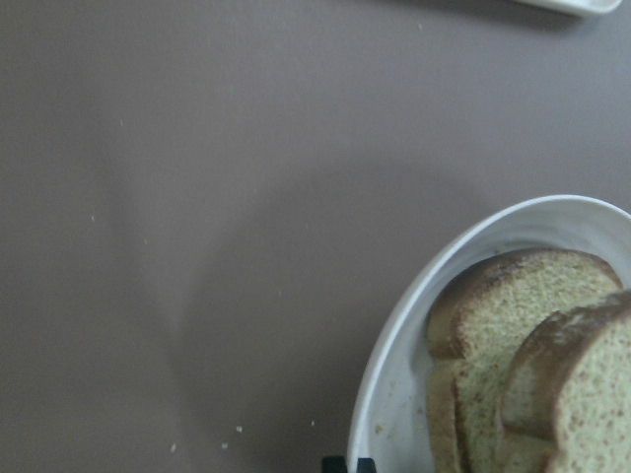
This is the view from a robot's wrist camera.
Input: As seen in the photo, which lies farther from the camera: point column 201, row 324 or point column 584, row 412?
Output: point column 201, row 324
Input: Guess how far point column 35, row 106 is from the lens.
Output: approx. 176 millimetres
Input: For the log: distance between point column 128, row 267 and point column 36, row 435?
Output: approx. 70 millimetres
